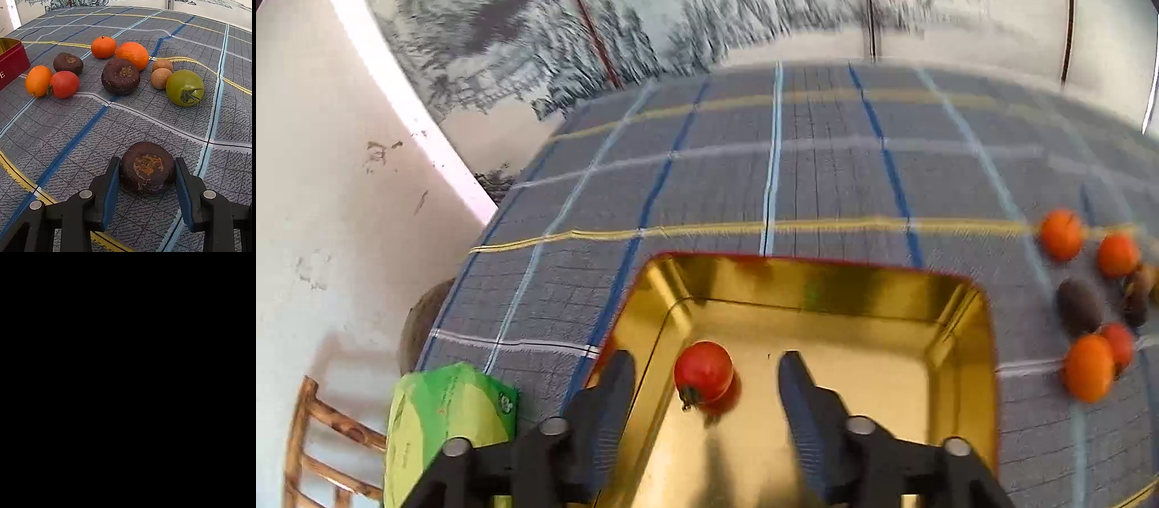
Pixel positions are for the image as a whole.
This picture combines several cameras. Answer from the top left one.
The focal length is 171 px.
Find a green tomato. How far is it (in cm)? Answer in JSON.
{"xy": [185, 88], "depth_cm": 15.4}
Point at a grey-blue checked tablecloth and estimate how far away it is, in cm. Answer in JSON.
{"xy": [243, 110], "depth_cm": 15.5}
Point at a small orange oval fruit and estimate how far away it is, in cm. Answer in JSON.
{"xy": [38, 81], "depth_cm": 16.6}
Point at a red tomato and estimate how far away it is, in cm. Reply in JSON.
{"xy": [65, 83], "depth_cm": 16.7}
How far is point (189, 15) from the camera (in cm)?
44.5
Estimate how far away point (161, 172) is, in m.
0.10
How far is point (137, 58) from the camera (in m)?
0.19
